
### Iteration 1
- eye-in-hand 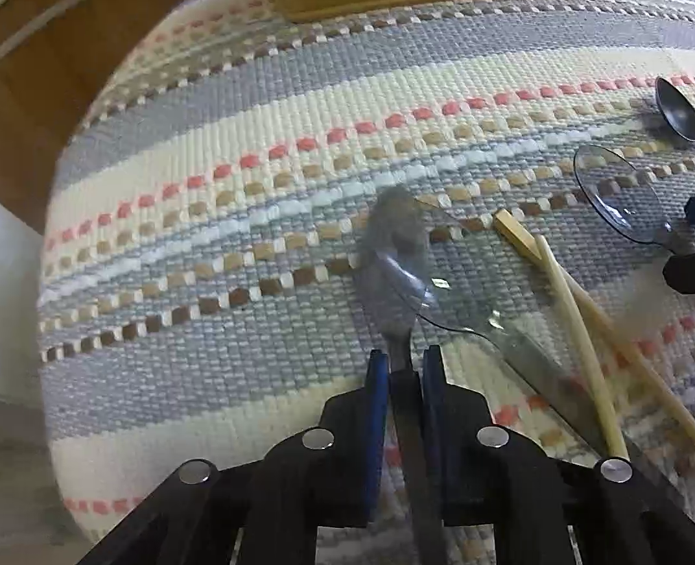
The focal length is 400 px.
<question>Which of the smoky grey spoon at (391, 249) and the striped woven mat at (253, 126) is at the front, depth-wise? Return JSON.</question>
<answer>{"result": "smoky grey spoon"}</answer>
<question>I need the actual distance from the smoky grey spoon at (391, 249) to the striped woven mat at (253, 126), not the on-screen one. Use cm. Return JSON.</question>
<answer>{"result_cm": 8.6}</answer>

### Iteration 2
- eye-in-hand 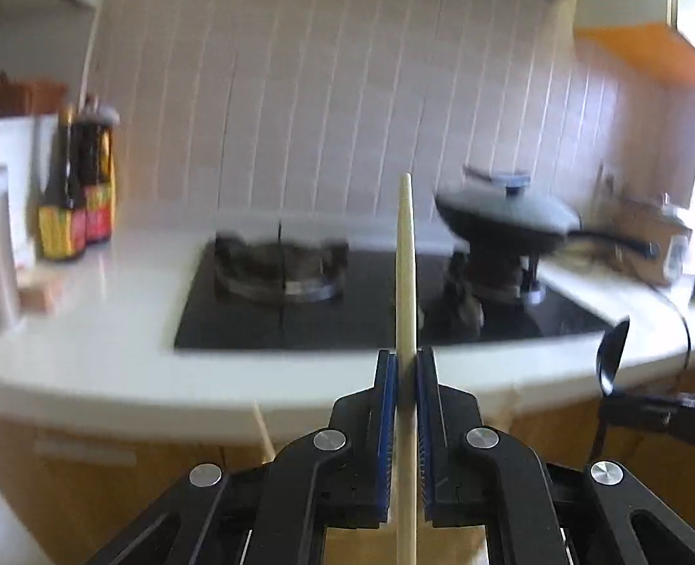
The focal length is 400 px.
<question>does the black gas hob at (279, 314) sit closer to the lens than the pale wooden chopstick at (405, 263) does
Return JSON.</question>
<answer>{"result": false}</answer>

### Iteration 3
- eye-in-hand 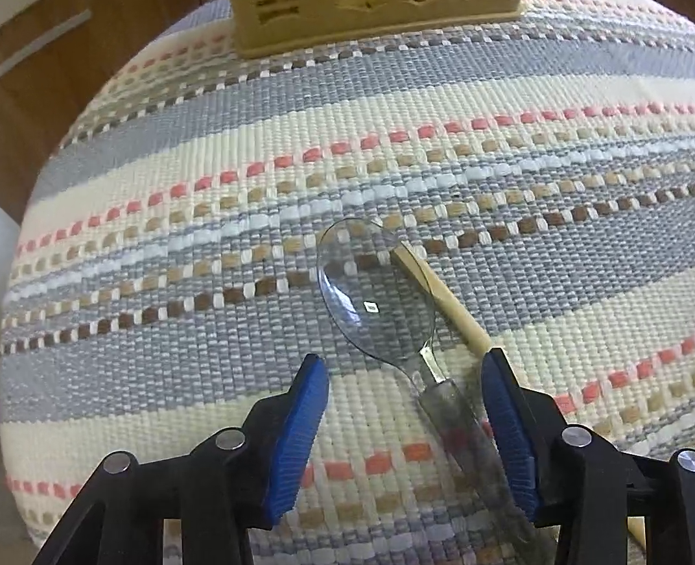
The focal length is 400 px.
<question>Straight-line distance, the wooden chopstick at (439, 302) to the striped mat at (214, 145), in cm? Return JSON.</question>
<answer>{"result_cm": 12.7}</answer>
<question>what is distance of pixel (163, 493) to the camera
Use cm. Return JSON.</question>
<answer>{"result_cm": 7.1}</answer>
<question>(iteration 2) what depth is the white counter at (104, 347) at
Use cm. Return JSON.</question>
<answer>{"result_cm": 40.0}</answer>

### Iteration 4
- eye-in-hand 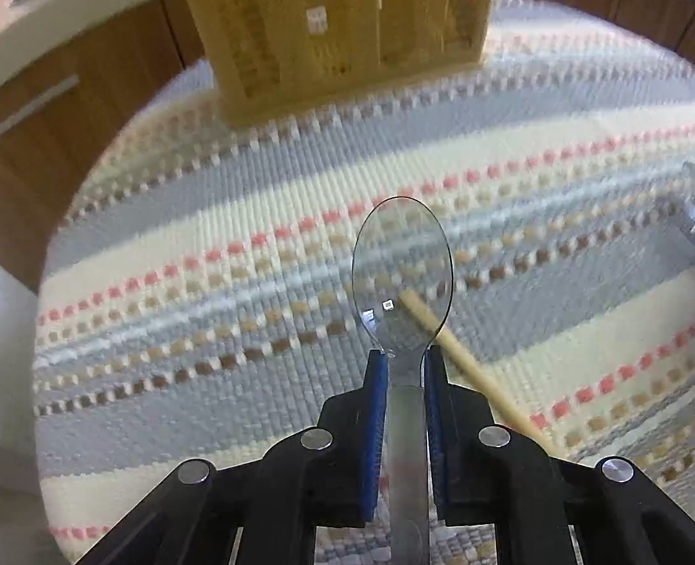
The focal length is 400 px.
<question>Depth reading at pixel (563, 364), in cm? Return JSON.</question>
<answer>{"result_cm": 15.2}</answer>
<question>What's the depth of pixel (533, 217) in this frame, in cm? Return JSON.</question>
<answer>{"result_cm": 18.4}</answer>
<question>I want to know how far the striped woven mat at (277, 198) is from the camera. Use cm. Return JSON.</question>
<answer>{"result_cm": 20.7}</answer>
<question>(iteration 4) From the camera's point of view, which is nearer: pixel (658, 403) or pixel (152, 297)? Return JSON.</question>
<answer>{"result": "pixel (658, 403)"}</answer>
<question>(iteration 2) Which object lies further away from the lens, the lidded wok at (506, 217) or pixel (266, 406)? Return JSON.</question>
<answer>{"result": "lidded wok at (506, 217)"}</answer>
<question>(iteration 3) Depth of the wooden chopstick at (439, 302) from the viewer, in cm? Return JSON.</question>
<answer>{"result_cm": 13.6}</answer>
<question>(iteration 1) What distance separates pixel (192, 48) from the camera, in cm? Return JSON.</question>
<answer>{"result_cm": 18.9}</answer>
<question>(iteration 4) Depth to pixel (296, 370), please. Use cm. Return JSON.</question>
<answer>{"result_cm": 16.7}</answer>
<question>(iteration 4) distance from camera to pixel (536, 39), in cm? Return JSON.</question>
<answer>{"result_cm": 25.5}</answer>
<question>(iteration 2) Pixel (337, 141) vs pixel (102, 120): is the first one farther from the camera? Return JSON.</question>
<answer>{"result": true}</answer>
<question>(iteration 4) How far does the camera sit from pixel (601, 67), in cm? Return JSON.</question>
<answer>{"result_cm": 23.6}</answer>
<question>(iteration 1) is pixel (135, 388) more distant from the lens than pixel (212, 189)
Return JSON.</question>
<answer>{"result": false}</answer>
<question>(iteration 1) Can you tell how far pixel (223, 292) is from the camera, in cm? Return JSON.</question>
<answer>{"result_cm": 14.5}</answer>
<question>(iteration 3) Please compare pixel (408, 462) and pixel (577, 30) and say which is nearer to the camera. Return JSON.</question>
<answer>{"result": "pixel (408, 462)"}</answer>
